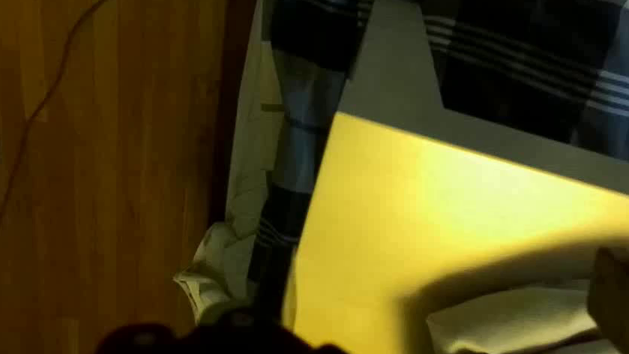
> Camera distance of the spot at pixel [142, 162]? In m, please. Reply in plain English.
It's about 1.49m away.
> which of the spot at pixel [201, 165] and the spot at pixel [372, 108] does the camera see from farther away
Reply in plain English.
That would be the spot at pixel [201, 165].
> From this vantage point, how far off is the spot at pixel [69, 167]? In m, please. Reply in plain English.
The spot at pixel [69, 167] sits about 1.53m away.
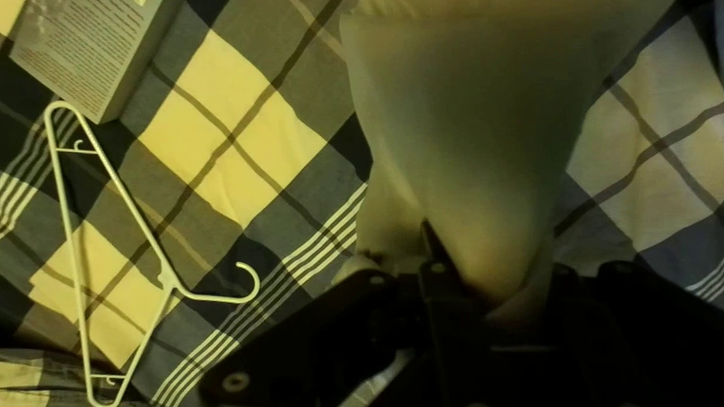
> Camera distance of the spot at pixel [662, 111]? In m, please. Reply in plain English.
It's about 0.37m away.
> which of the spot at pixel [522, 204] and the spot at pixel [284, 51] does the camera see from farther away
Reply in plain English.
That would be the spot at pixel [284, 51].
> From this vantage point, how far off is the spot at pixel [715, 36]? In m, please. Reply in plain English.
The spot at pixel [715, 36] sits about 0.34m away.
